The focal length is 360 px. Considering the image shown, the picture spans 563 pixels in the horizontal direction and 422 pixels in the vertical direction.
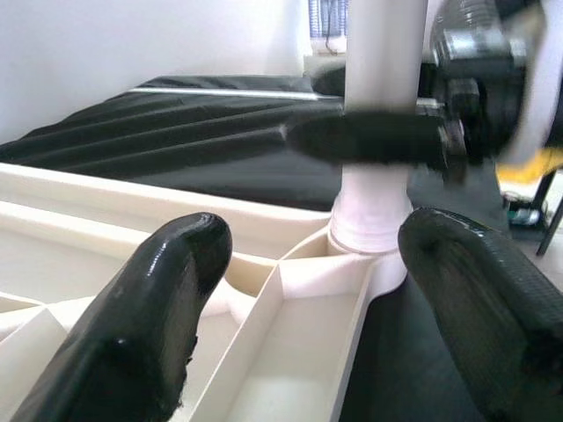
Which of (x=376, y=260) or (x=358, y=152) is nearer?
(x=358, y=152)

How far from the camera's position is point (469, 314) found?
0.223 feet

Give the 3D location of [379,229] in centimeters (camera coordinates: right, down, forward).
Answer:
(5.7, 1.2, 22.1)

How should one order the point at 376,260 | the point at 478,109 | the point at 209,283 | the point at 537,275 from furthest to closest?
the point at 376,260 > the point at 478,109 > the point at 209,283 > the point at 537,275

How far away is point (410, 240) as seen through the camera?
97mm

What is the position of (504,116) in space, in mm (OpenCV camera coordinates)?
(85, -37, 138)

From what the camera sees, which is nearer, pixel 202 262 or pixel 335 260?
pixel 202 262

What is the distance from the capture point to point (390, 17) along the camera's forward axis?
14.6cm

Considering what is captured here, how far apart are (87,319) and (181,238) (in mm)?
23

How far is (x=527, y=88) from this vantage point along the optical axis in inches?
5.14

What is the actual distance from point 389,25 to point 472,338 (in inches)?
5.15

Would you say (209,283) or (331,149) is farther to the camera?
(331,149)

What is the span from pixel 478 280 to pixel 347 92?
0.431ft

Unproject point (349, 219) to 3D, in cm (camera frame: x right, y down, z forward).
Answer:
(4.0, 0.6, 22.7)

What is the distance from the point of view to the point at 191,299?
7.4cm

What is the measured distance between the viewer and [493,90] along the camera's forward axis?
5.37 inches

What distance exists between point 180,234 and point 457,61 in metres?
0.129

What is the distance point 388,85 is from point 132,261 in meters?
0.136

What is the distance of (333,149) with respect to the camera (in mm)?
160

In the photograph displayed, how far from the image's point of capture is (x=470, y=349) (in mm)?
68

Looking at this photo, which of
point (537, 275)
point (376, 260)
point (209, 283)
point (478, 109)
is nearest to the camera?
point (537, 275)

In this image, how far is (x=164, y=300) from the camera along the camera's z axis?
0.205ft

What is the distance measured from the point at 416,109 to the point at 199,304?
0.121 meters
